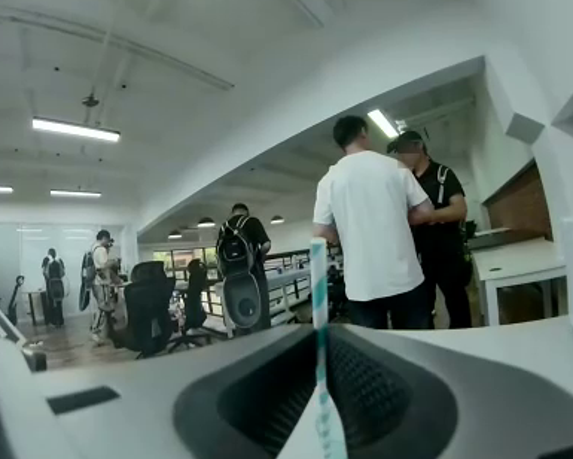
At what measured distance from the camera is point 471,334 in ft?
1.413

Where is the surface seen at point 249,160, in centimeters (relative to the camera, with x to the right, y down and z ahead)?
(-45.3, -81.7, 260.3)

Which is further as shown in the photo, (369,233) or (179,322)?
(179,322)

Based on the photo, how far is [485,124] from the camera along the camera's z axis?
7.287 ft

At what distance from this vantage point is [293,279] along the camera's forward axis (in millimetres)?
2957

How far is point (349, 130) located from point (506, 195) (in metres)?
3.192

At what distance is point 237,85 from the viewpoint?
2.770 m

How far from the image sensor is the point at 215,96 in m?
3.151

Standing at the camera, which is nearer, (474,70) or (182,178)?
(474,70)

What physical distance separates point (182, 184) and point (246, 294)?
113.93 inches

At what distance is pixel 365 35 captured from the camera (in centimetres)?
152.1

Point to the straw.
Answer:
(319, 325)

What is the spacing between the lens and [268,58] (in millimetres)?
2350

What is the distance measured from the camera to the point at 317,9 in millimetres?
1628

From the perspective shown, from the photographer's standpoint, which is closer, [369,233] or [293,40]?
[369,233]

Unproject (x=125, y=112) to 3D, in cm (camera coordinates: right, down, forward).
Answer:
(-284.7, -195.2, 325.5)

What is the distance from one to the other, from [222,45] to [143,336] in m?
3.182

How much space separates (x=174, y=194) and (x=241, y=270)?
3044 millimetres
